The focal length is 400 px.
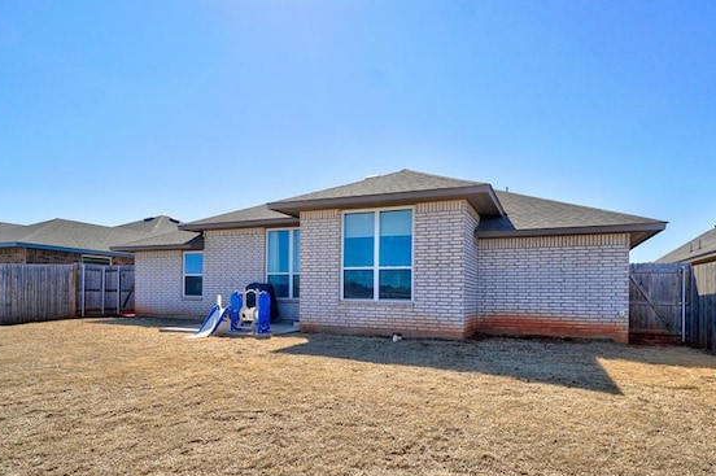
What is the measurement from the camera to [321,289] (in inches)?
368

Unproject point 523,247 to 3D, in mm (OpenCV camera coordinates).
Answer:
(3982, 230, 9323)

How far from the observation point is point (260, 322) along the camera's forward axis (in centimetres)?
931

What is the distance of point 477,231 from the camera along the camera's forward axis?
944 centimetres

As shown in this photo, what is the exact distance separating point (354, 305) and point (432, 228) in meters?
2.48

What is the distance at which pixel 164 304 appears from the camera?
1397 centimetres

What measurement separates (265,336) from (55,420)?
207 inches

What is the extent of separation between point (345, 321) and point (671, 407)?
625cm

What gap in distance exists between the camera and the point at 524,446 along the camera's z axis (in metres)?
2.96

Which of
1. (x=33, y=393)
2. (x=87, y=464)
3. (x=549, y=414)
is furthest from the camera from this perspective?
(x=33, y=393)

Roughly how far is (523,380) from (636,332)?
6685 millimetres

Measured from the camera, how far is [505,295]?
9.42 meters

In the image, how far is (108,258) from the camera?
1995 centimetres

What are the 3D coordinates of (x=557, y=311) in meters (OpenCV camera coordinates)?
(4.63, 1.73, 8.94)

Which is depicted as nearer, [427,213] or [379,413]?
[379,413]

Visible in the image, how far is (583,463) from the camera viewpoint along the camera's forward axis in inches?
105

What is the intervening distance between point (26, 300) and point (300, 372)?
12739mm

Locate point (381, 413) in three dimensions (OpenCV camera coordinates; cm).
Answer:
(24, 169, 376)

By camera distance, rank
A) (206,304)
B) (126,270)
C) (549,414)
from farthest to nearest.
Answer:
(126,270)
(206,304)
(549,414)

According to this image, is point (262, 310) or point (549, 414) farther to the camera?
point (262, 310)

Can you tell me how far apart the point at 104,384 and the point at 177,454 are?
266 centimetres

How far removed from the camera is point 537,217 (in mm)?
9882

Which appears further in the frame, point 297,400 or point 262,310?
point 262,310
